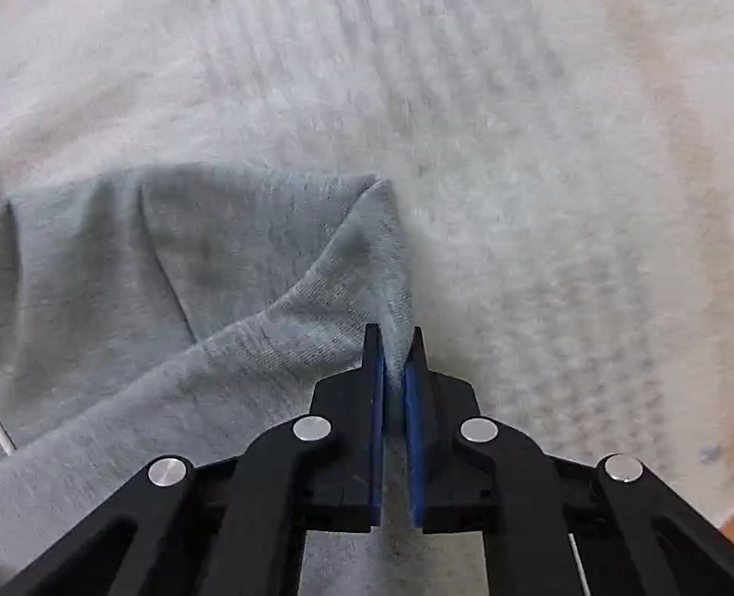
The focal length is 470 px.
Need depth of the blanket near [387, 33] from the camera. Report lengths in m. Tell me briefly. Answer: 0.129 metres, roughly.
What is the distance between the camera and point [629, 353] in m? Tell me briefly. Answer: 0.128 metres.
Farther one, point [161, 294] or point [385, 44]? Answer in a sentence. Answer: Point [161, 294] sits farther back.
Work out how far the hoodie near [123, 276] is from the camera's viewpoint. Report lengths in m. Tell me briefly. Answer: Roughly 0.157 metres.
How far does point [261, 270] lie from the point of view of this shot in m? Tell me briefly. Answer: Around 0.144 metres.
